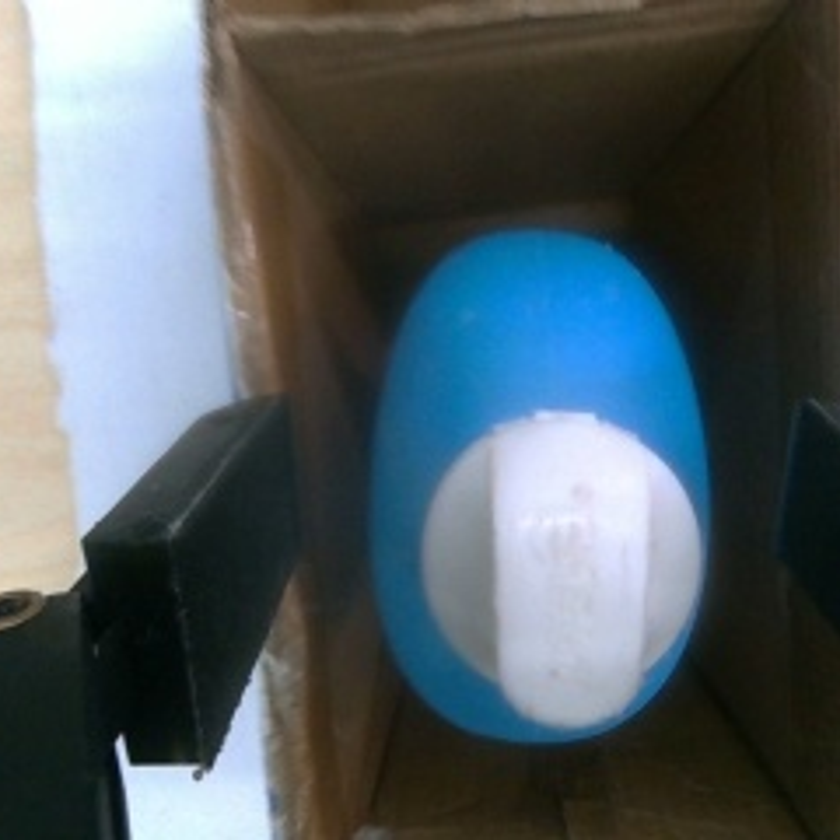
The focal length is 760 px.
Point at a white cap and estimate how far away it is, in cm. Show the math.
Position in the image: (561, 526)
Opposite edges: (466, 658), (661, 463)
Size in pixels = sqrt((661 - 466)**2 + (658 - 463)**2) = 276 px
True size ~ 3.2 cm
Distance from the camera = focal length * true size / size in pixels = 760 * 3.2 / 276 = 8.8 cm
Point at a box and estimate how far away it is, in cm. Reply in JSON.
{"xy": [652, 124], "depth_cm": 17.5}
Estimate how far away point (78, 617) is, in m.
0.064
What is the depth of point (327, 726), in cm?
11.9
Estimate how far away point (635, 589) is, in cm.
8.1
